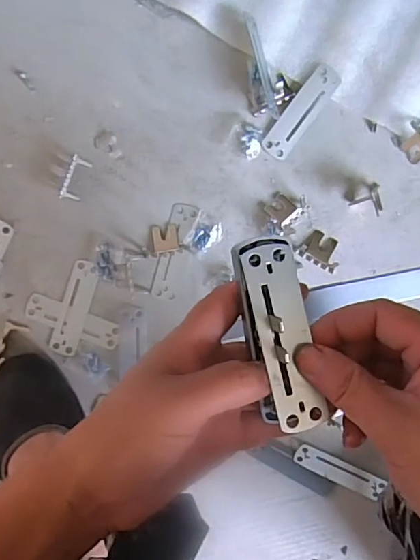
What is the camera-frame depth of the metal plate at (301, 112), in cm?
46.7
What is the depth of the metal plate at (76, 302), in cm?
48.0
